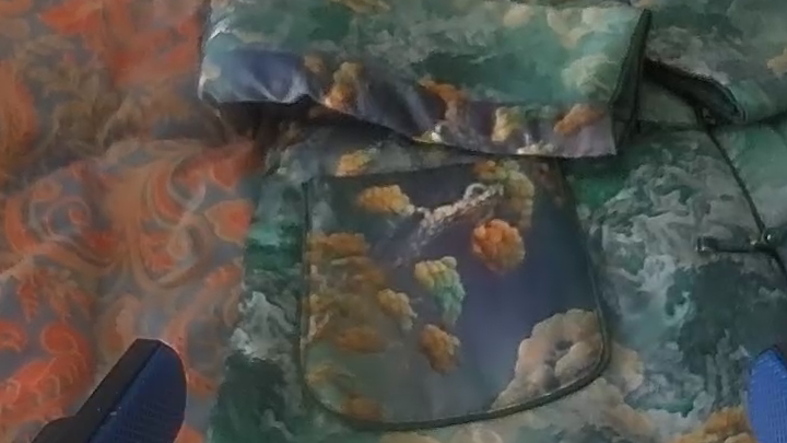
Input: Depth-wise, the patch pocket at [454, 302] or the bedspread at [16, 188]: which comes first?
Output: That would be the patch pocket.
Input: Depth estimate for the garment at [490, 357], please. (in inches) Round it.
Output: Approximately 11 inches.
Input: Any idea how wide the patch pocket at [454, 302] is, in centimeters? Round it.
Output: Something like 14 centimeters.
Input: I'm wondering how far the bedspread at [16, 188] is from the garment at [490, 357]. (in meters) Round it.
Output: I get 0.31 meters.
